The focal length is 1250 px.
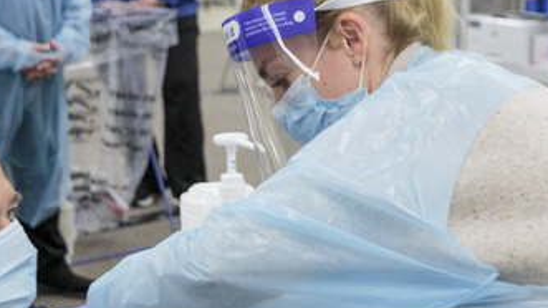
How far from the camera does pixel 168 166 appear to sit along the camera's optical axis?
4.87 metres

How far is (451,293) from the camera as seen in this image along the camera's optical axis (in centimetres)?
122

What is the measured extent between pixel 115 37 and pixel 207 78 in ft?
11.1

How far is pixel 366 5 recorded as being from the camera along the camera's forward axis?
4.68 ft

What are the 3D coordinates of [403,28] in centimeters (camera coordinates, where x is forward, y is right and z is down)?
(144, 15, -14)

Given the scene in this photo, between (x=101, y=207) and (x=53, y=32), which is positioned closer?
(x=53, y=32)

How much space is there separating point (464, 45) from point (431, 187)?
16.5 feet

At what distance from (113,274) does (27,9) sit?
2.52 m

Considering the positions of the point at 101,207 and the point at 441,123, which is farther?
the point at 101,207

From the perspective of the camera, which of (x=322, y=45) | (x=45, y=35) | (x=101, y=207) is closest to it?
(x=322, y=45)

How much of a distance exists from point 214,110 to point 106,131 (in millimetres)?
2430

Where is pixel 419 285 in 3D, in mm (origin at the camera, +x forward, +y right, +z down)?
(1218, 142, 128)

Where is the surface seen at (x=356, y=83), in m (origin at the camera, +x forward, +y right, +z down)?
(1.43, 0.09, -0.08)

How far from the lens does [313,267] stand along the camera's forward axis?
1202mm

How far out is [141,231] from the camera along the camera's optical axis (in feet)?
15.4

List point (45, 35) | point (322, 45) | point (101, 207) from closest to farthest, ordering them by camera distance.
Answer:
point (322, 45), point (45, 35), point (101, 207)

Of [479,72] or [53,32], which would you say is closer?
[479,72]

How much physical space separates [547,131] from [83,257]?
3.33m

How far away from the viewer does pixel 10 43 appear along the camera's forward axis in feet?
11.8

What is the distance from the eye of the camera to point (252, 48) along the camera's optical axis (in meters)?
1.46

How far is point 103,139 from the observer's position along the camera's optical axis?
4349 mm

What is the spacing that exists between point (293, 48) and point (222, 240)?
12.3 inches

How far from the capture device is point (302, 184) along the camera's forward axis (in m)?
1.22
